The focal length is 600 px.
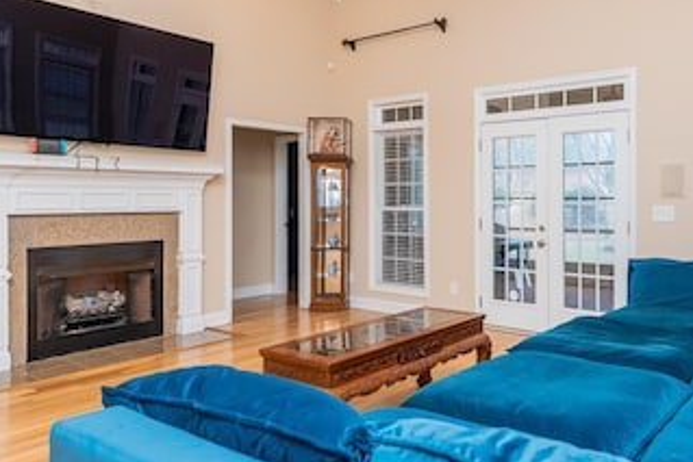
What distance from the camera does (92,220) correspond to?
5496 millimetres

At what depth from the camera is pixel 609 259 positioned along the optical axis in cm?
482

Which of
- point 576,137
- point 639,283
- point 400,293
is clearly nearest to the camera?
point 639,283

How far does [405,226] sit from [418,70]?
1.68 meters

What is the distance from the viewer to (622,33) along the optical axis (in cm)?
466

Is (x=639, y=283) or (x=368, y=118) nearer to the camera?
(x=639, y=283)

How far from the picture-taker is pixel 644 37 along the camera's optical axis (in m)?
4.52

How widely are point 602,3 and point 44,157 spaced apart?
4592 mm

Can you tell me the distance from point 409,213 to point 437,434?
18.4ft

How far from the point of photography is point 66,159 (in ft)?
17.2

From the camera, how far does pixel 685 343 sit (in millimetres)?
2673

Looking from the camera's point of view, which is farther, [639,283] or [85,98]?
[85,98]

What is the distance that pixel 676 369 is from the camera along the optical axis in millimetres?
2357

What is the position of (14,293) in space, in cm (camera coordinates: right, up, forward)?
(-236, -46, 518)

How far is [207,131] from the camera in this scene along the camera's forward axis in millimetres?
6182

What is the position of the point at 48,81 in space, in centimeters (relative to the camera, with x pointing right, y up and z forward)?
(-214, 114, 516)

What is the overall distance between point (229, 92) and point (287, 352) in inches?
149

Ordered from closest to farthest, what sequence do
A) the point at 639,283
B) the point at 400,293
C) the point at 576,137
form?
the point at 639,283
the point at 576,137
the point at 400,293

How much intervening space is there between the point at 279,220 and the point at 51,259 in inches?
132

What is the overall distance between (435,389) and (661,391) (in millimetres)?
827

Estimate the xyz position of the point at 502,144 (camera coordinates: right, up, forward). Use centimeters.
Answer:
(152, 83, 559)

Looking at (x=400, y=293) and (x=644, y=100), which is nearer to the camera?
(x=644, y=100)

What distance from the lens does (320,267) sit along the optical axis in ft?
23.2
